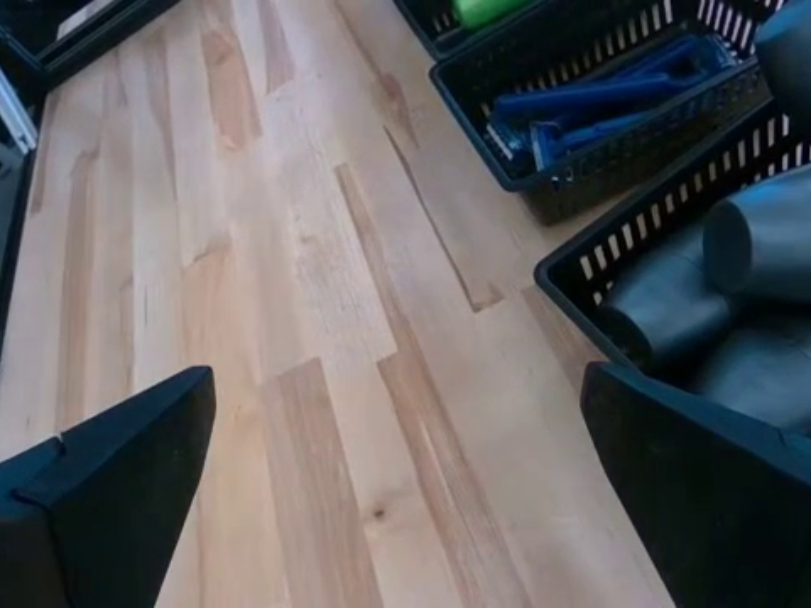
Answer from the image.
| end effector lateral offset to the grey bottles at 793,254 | right 11.7 cm |
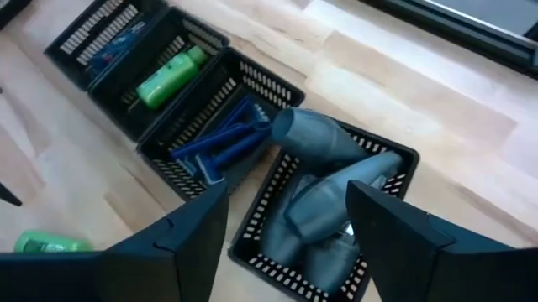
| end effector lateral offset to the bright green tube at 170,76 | left 13.3 cm |
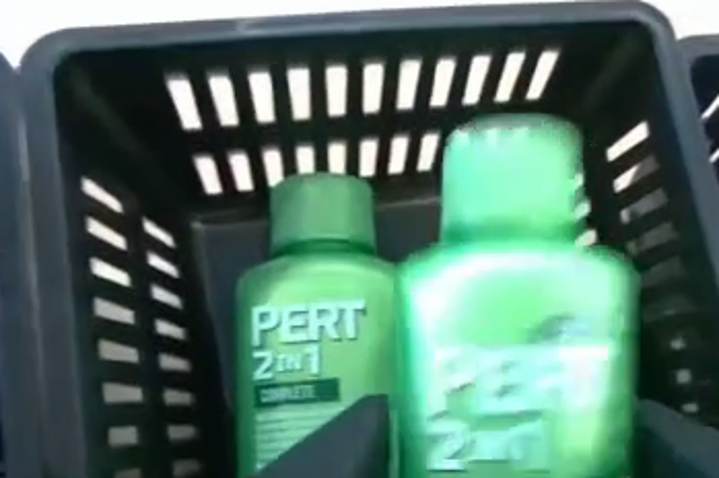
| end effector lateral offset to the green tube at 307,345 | left 3.9 cm |
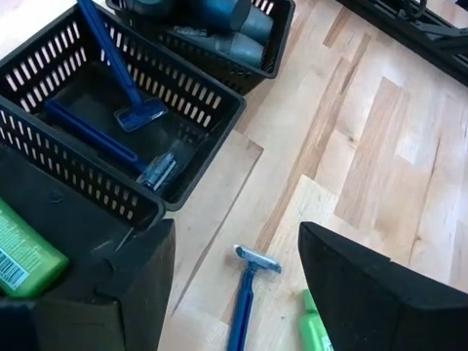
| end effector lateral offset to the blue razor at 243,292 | right 1.6 cm |
